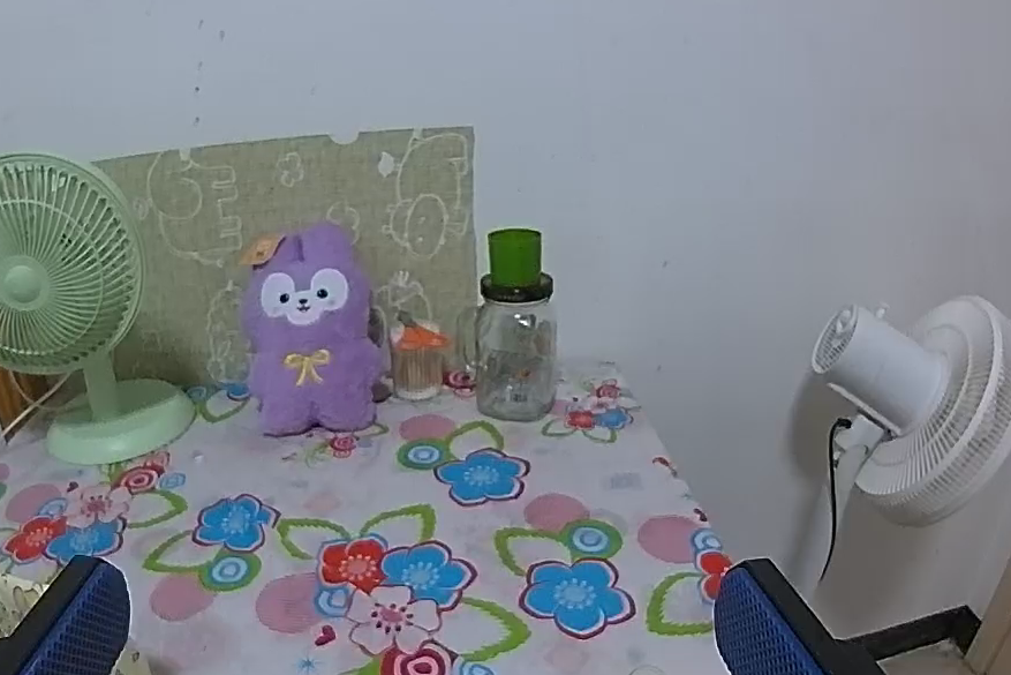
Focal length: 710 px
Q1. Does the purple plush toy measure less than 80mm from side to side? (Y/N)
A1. N

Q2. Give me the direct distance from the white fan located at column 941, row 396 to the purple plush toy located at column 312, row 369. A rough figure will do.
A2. About 715mm

